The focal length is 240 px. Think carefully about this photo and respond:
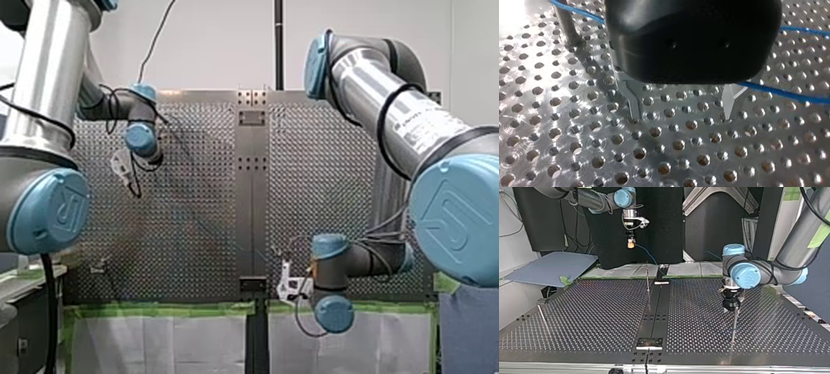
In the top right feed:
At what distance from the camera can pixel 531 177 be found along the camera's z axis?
0.15m

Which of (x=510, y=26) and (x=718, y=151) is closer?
(x=718, y=151)

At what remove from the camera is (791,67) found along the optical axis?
0.22 metres

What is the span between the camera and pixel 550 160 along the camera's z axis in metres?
0.16

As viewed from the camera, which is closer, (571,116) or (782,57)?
(571,116)

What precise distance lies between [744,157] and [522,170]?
152 mm

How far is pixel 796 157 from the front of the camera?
17.1cm

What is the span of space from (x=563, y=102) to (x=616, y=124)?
47 millimetres

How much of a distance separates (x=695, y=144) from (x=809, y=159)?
0.269ft

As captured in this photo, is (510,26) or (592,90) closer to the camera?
(592,90)

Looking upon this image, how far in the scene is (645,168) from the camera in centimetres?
16.1

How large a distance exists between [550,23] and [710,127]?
0.625 feet

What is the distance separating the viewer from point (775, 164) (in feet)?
0.55

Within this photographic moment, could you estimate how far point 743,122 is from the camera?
0.608 ft

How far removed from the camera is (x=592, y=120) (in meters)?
0.18

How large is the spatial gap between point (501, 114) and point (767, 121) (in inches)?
8.03

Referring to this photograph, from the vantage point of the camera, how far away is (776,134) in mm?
181

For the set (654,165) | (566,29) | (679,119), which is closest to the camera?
(654,165)

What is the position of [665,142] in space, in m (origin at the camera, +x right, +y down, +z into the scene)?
(-0.001, 0.030, 0.173)

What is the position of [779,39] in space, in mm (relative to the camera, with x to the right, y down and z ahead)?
(115, -63, 244)

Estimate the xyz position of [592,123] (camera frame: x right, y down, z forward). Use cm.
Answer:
(-5.6, 1.7, 17.9)

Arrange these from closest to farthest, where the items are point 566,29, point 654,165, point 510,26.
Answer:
point 654,165
point 566,29
point 510,26

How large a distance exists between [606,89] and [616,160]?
6.2cm
